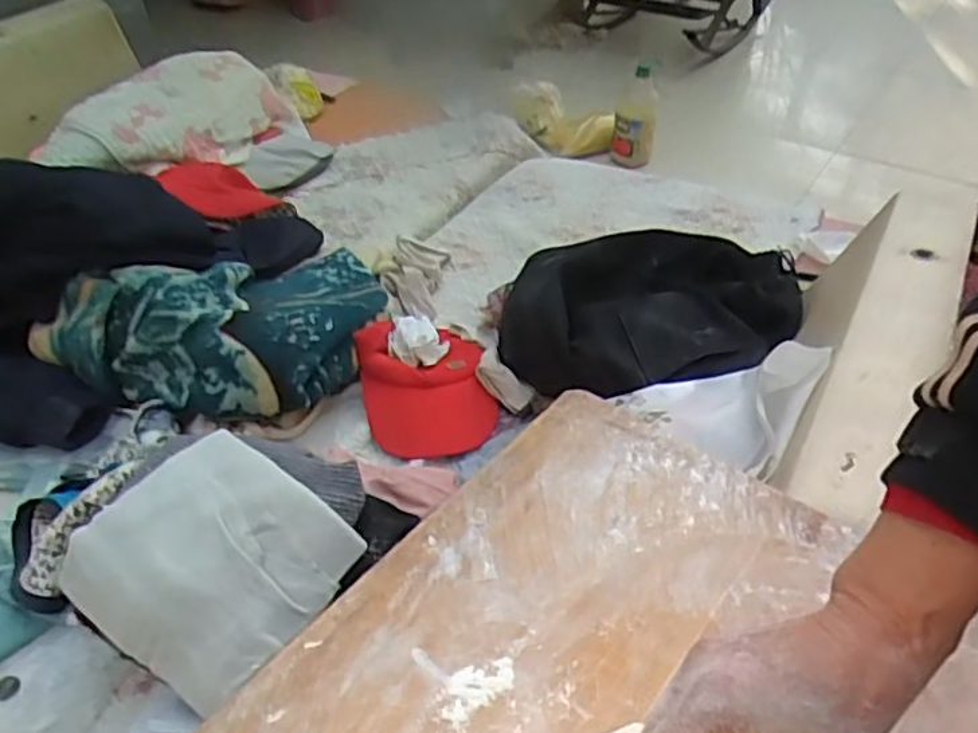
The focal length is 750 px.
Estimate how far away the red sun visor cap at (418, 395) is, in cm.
103.7
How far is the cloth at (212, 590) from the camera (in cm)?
69.1
